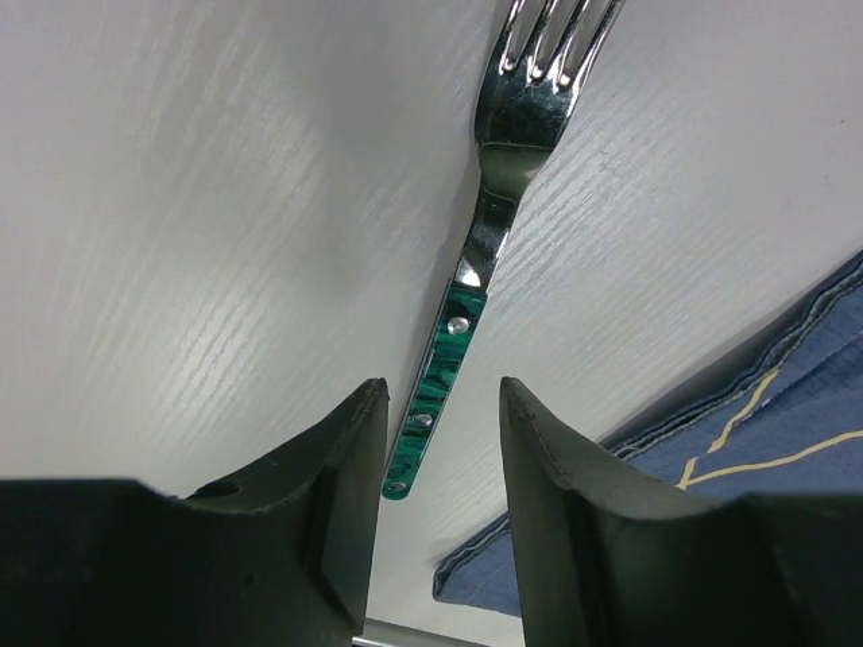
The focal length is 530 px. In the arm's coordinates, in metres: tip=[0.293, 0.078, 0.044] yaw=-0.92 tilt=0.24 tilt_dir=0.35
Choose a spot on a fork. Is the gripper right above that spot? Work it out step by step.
Fork: at (534, 81)
Where the gripper would land: (437, 338)
Offset right in the image ≈ 0.024 m
Offset up in the image ≈ 0.076 m
Image right, in the arm's axes = (cos(yaw), sin(yaw)) = (cos(-0.92), sin(-0.92)) = (0.606, -0.796)
Image up, in the arm's axes = (-sin(yaw), cos(yaw)) = (0.796, 0.606)
Move = offset right · image right + offset up · image up = 0.024 · (0.606, -0.796) + 0.076 · (0.796, 0.606) = (0.075, 0.027) m
Goal = tip + move = (0.293, 0.078) + (0.075, 0.027) = (0.368, 0.105) m
Distance to move = √(0.075² + 0.027²) = 0.080 m
Lined up (within 0.02 m)? 0.080 ≥ 0.02, so no
